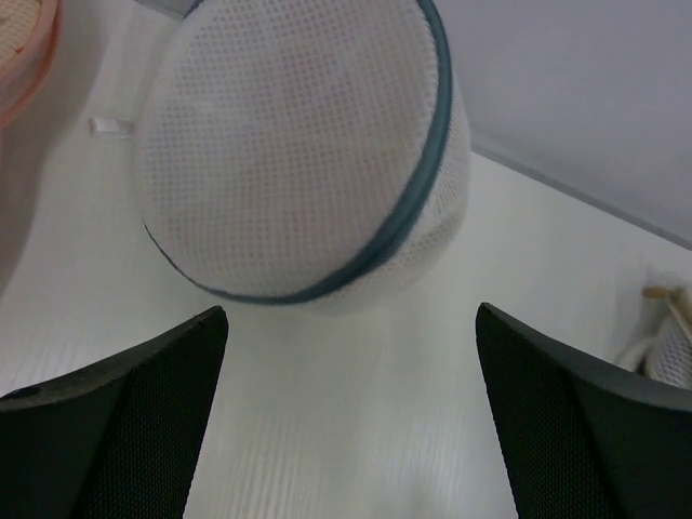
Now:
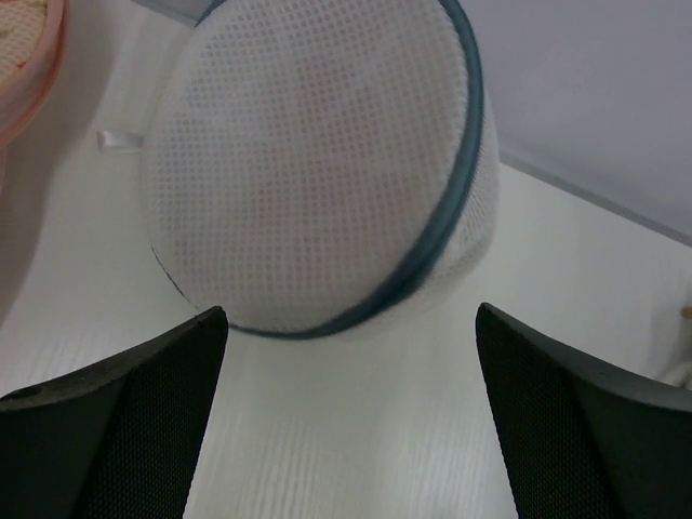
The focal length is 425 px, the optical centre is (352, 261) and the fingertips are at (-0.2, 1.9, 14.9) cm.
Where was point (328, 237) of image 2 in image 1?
[314, 209]
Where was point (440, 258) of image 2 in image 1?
[417, 224]
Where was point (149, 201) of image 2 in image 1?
[142, 182]
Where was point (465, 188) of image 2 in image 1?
[438, 158]
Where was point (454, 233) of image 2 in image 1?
[428, 200]
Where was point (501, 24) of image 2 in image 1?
[469, 19]
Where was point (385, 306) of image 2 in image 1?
[368, 268]
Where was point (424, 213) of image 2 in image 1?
[401, 182]
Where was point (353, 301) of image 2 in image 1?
[337, 264]
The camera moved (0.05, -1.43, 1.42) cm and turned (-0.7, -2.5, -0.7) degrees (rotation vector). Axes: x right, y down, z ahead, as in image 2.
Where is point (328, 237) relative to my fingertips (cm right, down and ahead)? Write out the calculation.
In image 1: (314, 209)
Lens distortion: small
Without the rotation = (314, 209) rotated by (0.7, 2.5, 0.7) degrees = (333, 204)
Parallax in y = 204 - 237 = -33 px
Pixels from centre = 204 - 261 = -57 px
Depth = (focal length × move down - pixels from centre × move ahead) / parallax = (425 × (-1.43) - (-57) × 1.42) / (-33) = (-607.75 - (-80.94)) / (-33) = -526.81 / (-33) = 16.0 cm
Right of the camera = (x - centre x) × depth / focal length = (328 - 352) × 16.0 / 425 = -0.9 cm
Down from the camera = (y - centre y) × depth / focal length = (237 - 261) × 16.0 / 425 = -0.9 cm
Offset = (right, down, depth) - fingertips = (-0.9, -0.9, 16.0) - (-0.2, 1.9, 14.9) = (-0.7, -2.8, 1.1) cm
Would closing now pinch that exact spot? no
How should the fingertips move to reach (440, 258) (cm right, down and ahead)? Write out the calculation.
In image 1: (417, 224)
Lens distortion: small
Without the rotation = (417, 224) rotated by (0.7, 2.5, 0.7) degrees = (437, 219)
Parallax in y = 219 - 258 = -39 px
Pixels from centre = 219 - 261 = -42 px
Depth = (focal length × move down - pixels from centre × move ahead) / parallax = (425 × (-1.43) - (-42) × 1.42) / (-39) = (-607.75 - (-59.64)) / (-39) = -548.11 / (-39) = 14.1 cm
Right of the camera = (x - centre x) × depth / focal length = (440 - 352) × 14.1 / 425 = 2.9 cm
Down from the camera = (y - centre y) × depth / focal length = (258 - 261) × 14.1 / 425 = -0.1 cm
Offset = (right, down, depth) - fingertips = (2.9, -0.1, 14.1) - (-0.2, 1.9, 14.9) = (3.1, -2.0, -0.8) cm
Would closing now pinch that exact spot? no
